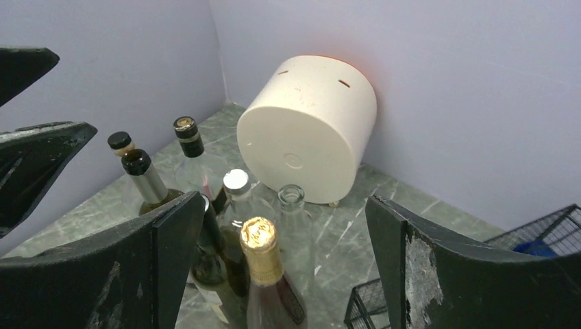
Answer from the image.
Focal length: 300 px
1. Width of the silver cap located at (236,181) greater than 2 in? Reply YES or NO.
NO
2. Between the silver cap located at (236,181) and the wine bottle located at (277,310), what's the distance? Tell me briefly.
My estimate is 6.2 in.
